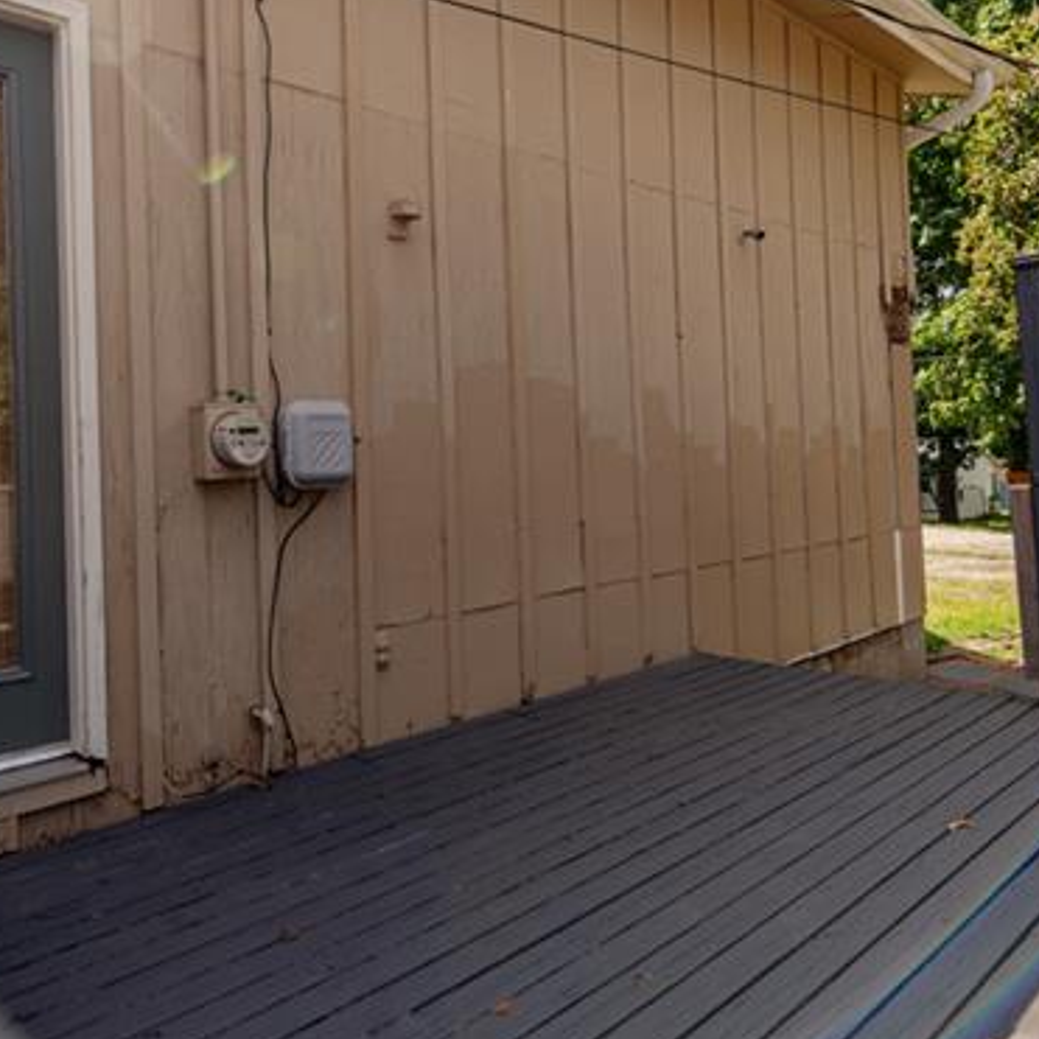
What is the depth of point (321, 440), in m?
3.043
